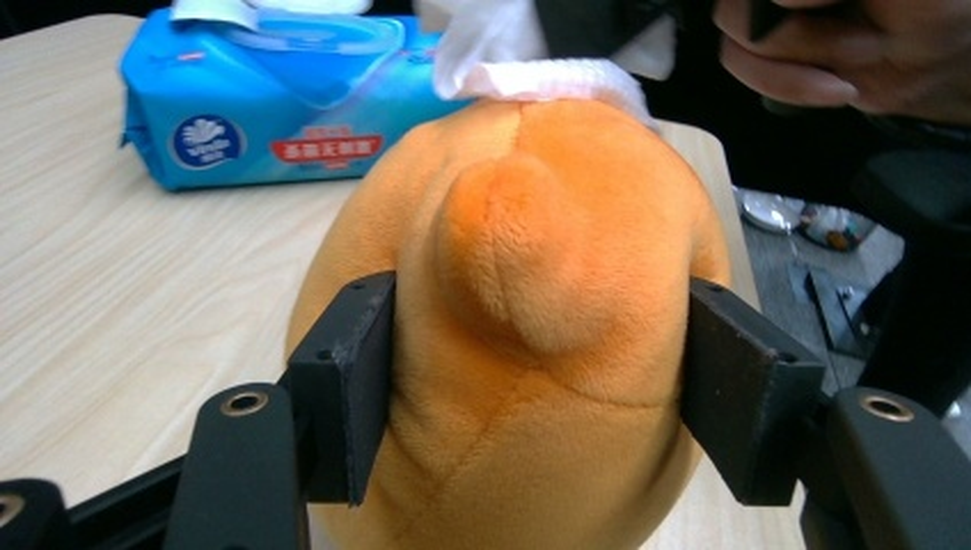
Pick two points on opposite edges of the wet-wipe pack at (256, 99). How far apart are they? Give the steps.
Actual size ≈ 16.1 cm
Edge pixels: (127, 99), (445, 99)
Size in the image = 445 - 127 = 318 px
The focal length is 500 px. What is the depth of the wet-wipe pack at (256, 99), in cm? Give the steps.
Distance = focal length · actual size / size in the image = 500 · 16.1 / 318 = 25.3 cm
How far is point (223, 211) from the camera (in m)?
0.27
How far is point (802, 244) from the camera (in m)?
1.44
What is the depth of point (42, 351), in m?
0.19
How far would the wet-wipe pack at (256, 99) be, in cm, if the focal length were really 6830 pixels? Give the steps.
Distance = focal length · actual size / size in the image = 6830 · 16.1 / 318 = 345.8 cm
